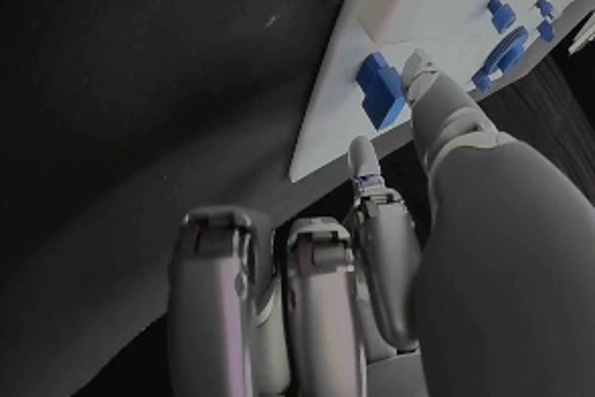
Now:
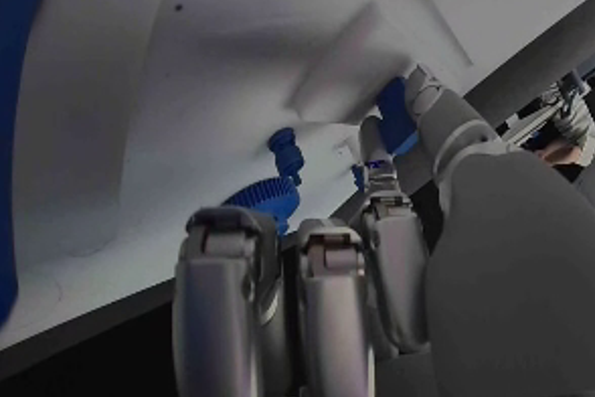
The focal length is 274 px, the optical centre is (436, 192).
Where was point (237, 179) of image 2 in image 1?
[517, 21]
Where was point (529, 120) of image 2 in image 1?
out of view
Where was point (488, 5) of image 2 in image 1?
out of view
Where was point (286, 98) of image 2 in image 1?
out of view
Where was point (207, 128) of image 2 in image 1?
out of view
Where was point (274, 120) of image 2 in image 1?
out of view
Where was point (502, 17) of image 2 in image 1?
out of view
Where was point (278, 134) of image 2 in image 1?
out of view
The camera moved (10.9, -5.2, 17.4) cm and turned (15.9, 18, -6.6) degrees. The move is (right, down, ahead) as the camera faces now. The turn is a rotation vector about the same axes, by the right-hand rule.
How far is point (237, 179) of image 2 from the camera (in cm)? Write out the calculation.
Same point in image 1: (517, 21)
Lens distortion: too large to triangulate
Depth by eye ≈ 12.0 cm
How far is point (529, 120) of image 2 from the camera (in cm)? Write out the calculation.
Same point in image 1: out of view, so can't triangulate
Depth by eye ≈ 146.8 cm
